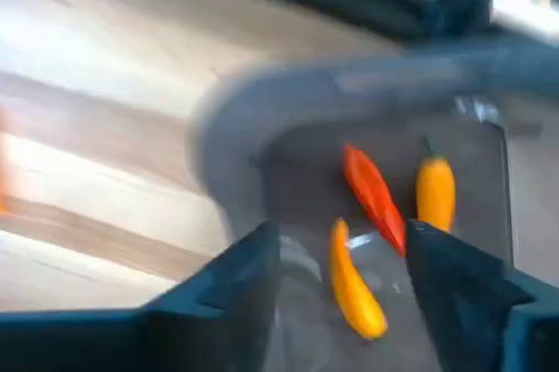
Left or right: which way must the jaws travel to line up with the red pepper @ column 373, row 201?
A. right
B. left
A. right
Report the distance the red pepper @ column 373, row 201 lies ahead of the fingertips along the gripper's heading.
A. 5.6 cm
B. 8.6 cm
A. 5.6 cm
